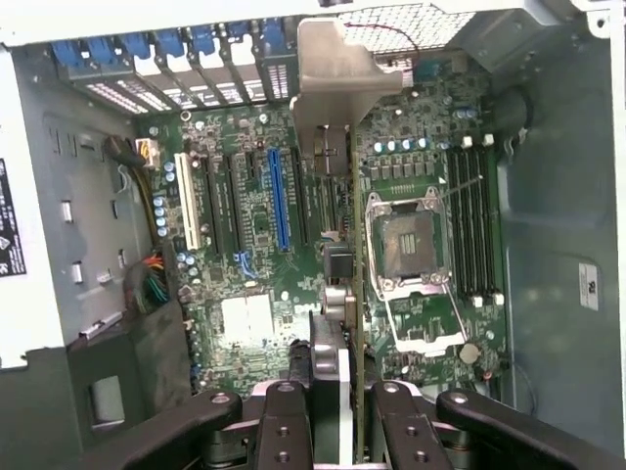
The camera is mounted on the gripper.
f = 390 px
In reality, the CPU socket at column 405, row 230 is 7.5 centimeters wide.
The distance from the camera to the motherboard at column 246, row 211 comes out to 35.6 centimeters.
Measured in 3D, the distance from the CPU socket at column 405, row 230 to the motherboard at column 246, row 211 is 14.9 centimeters.
